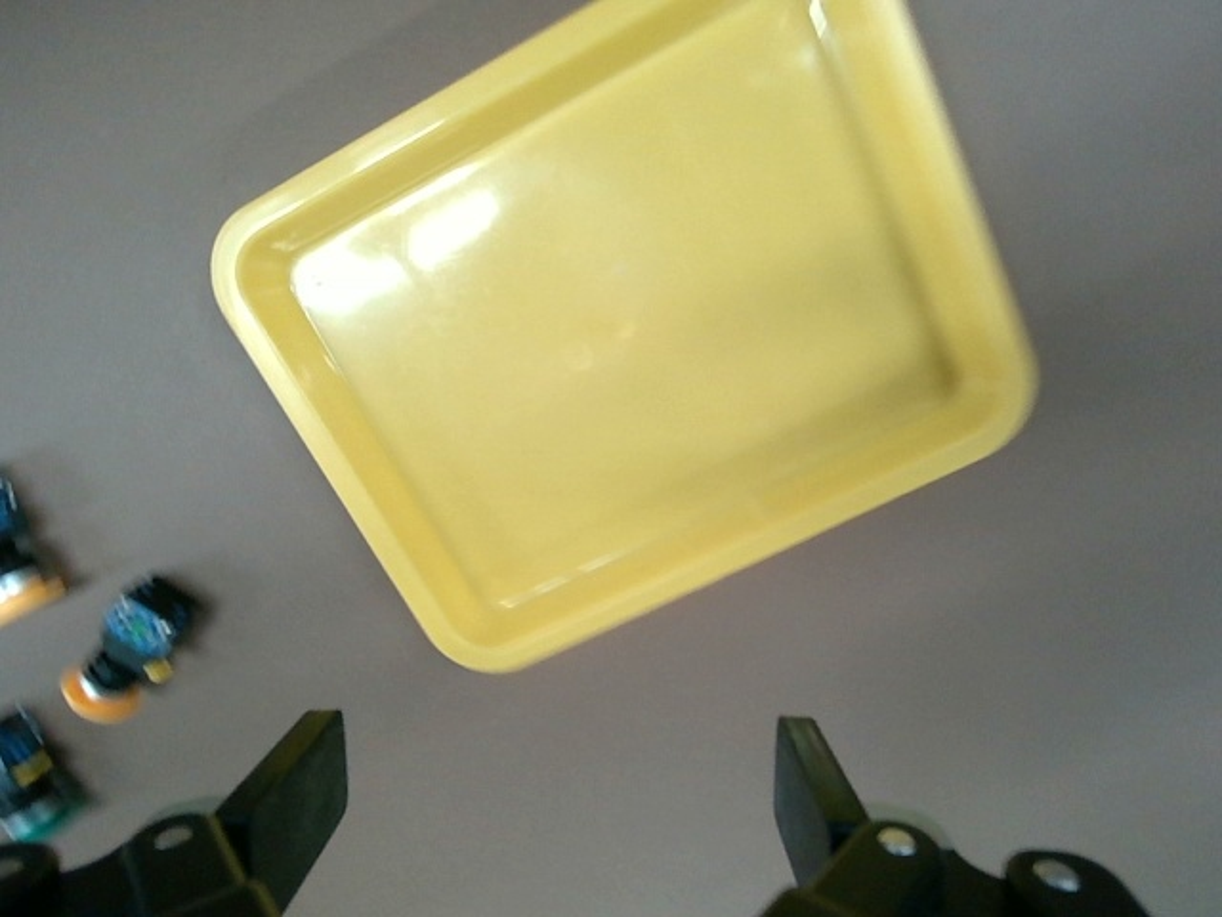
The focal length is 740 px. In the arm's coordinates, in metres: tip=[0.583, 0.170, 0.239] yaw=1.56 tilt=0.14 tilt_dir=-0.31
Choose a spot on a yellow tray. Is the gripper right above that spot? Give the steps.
Yellow tray: at (646, 306)
Going straight down, the gripper lands at: (608, 463)
Gap right in the image ≈ 0.020 m
Gap up in the image ≈ 0.082 m
Image right, in the arm's axes = (cos(yaw), sin(yaw)) = (cos(1.56), sin(1.56)) = (0.011, 1.000)
Image up, in the arm's axes = (-sin(yaw), cos(yaw)) = (-1.000, 0.011)
Move = gap right * image right + gap up * image up = 0.020 * (0.011, 1.000) + 0.082 * (-1.000, 0.011) = (-0.082, 0.021) m
Goal = tip + move = (0.583, 0.170) + (-0.082, 0.021) = (0.501, 0.191) m
Length of the move = sqrt((-0.082)^2 + 0.021^2) = 0.085 m
Lined up (within 0.02 m)? 0.085 >= 0.02, so no
